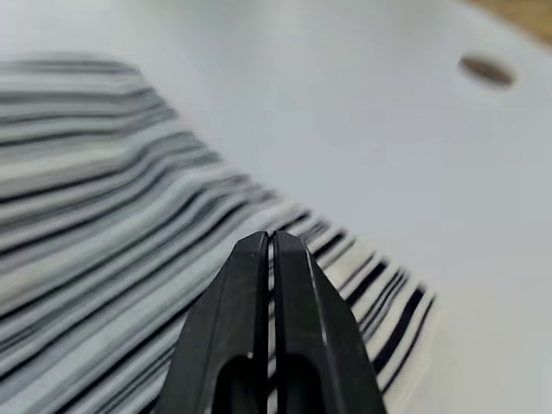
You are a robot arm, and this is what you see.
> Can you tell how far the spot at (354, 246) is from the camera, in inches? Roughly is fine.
5
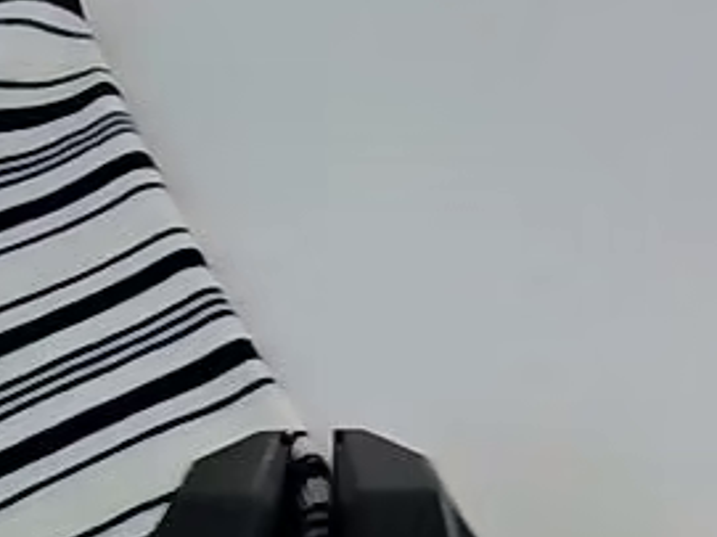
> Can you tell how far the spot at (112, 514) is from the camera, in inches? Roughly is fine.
4
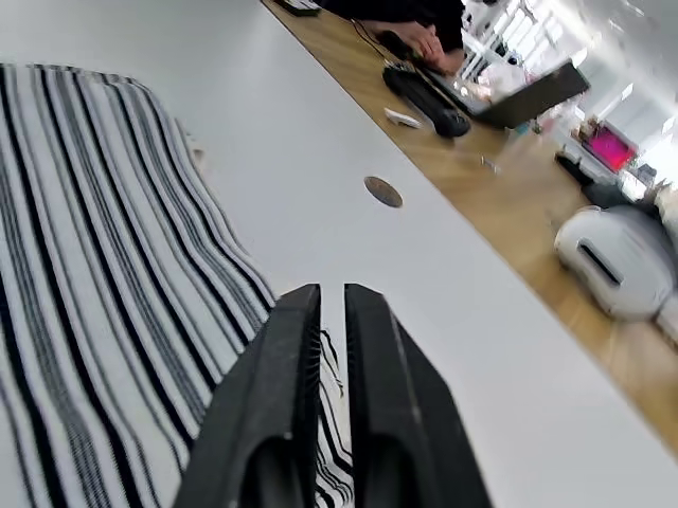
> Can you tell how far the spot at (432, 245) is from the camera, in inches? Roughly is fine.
13
